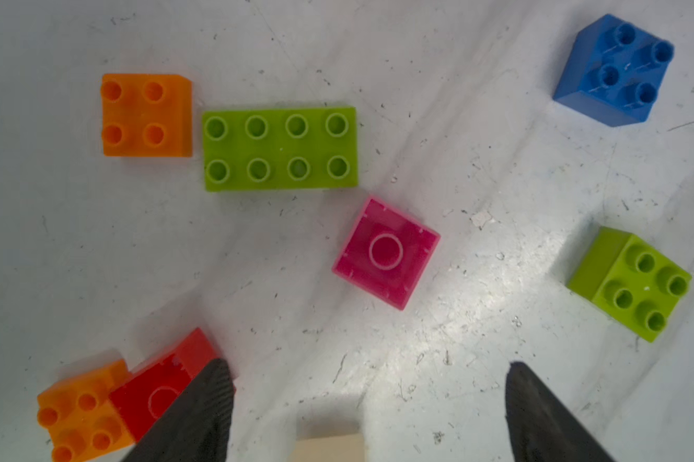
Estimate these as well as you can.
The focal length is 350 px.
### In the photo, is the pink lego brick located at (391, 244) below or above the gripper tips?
Above

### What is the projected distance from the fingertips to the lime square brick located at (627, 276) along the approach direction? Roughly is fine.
5 cm

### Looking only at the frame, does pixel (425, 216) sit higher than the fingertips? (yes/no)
Yes

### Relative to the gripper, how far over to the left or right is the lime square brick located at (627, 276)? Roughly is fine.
Right 10 cm

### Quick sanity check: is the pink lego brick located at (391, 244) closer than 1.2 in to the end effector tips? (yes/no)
No

